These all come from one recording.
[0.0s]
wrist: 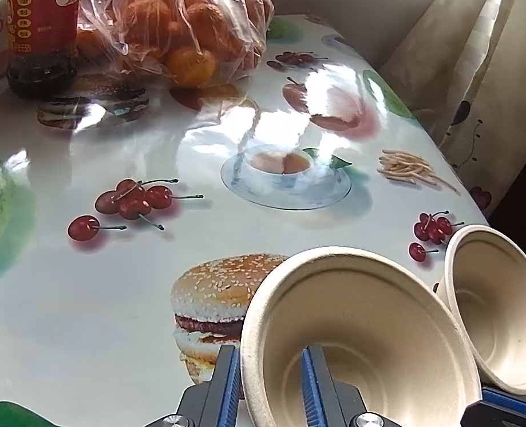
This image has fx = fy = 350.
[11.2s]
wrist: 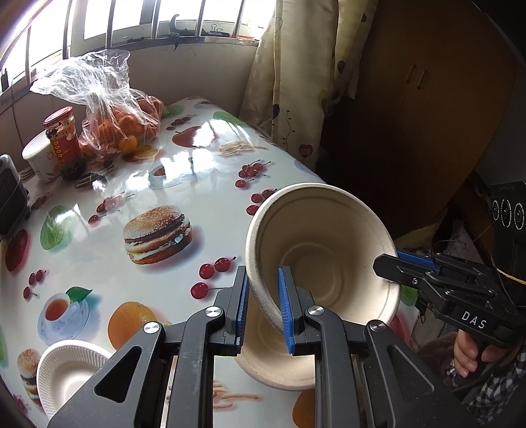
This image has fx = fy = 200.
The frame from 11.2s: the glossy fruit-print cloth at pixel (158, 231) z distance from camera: 23.9 cm.
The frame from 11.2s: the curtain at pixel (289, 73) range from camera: 42.5 cm.
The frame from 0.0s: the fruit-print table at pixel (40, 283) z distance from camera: 15.7 cm.
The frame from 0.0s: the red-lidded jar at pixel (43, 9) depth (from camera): 18.2 cm.
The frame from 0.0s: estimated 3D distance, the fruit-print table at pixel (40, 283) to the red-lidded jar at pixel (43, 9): 18.9 cm.
